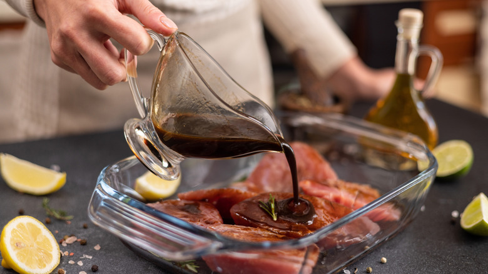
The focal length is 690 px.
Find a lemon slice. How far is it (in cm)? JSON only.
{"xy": [156, 186], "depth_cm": 83.2}
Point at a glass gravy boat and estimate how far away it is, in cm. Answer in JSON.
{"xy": [194, 111], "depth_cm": 73.4}
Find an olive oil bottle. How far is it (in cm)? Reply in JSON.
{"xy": [403, 89], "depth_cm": 95.1}
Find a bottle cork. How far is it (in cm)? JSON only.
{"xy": [410, 22], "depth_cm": 89.8}
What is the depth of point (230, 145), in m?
0.74
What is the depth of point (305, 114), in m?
1.02
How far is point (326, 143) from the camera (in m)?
1.02
